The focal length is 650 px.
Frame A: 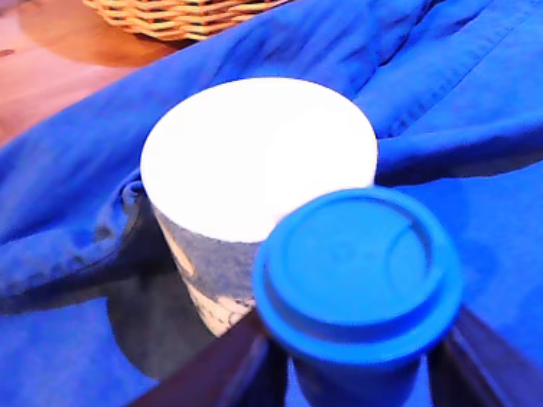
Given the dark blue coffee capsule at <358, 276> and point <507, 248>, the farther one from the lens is point <507, 248>.
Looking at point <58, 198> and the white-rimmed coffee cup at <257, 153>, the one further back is point <58, 198>.
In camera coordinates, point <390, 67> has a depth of 37.2 centimetres.
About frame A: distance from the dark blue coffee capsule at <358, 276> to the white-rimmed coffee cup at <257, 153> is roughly 14.1 centimetres
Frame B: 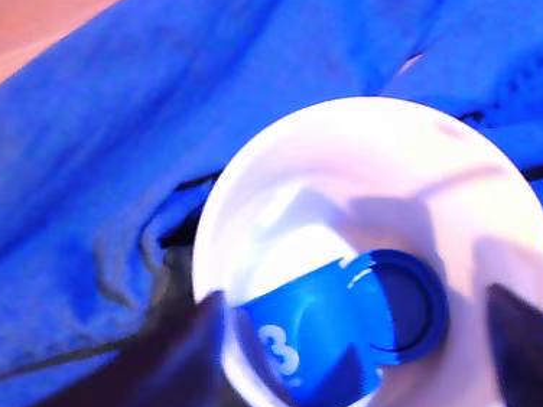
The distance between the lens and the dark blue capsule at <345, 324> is 17.4 centimetres.
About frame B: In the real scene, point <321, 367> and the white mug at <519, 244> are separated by 5.9 centimetres, point to point.
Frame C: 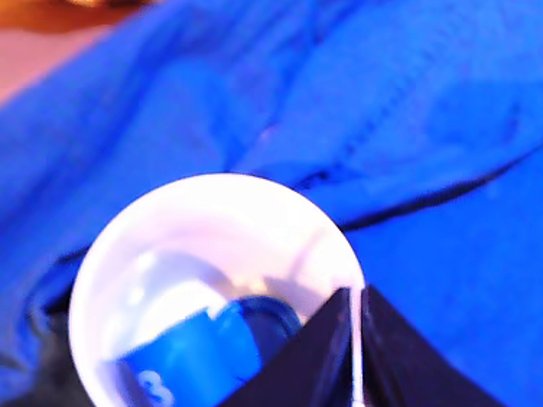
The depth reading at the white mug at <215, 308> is 24.7 centimetres.
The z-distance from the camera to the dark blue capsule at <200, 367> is 21.7 centimetres.
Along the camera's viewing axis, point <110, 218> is 25.8 centimetres out.
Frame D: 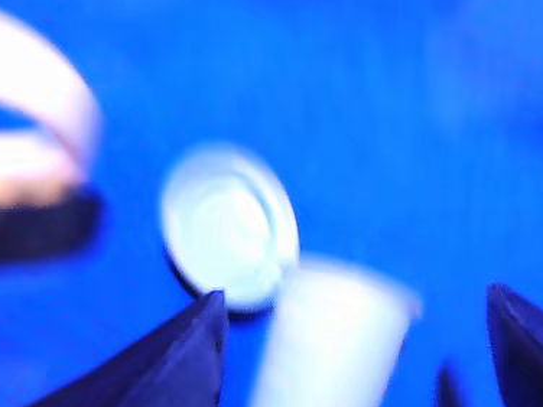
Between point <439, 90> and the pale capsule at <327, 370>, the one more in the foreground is the pale capsule at <327, 370>.
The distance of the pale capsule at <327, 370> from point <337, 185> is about 5.7 centimetres.
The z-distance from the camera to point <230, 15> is 19.4 centimetres.
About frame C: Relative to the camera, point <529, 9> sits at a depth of 30.5 centimetres.
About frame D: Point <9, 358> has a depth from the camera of 14.9 centimetres.
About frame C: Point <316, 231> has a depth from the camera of 20.5 centimetres.
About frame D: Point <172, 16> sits 19.3 centimetres from the camera.
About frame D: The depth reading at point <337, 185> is 17.3 centimetres.
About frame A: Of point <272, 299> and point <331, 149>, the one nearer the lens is point <272, 299>.
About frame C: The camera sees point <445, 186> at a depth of 26.9 centimetres.
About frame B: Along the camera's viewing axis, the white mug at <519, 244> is 15.1 centimetres out.
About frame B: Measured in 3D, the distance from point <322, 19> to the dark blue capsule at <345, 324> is 12.3 centimetres.
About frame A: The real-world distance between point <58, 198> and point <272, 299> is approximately 21.7 centimetres.
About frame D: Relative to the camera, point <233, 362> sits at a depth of 15.2 centimetres.
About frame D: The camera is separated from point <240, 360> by 15.2 centimetres.
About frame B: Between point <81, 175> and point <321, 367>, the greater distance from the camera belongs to point <81, 175>.
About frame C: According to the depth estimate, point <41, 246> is 25.6 centimetres from the camera.
